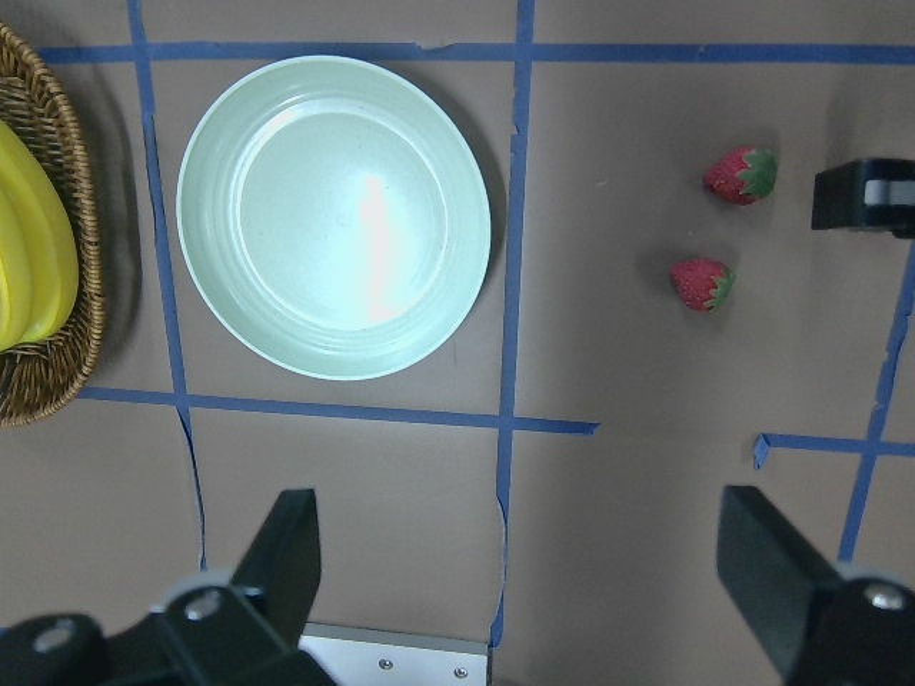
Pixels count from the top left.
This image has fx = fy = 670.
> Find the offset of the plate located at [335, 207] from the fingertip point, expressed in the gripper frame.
Left: 0.101 metres; up: 0.066 metres; forward: 0.278 metres.
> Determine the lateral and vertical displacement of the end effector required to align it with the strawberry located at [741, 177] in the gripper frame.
Right: 0.132 metres; up: 0.083 metres.
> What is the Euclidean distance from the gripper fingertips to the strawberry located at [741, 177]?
0.276 metres.
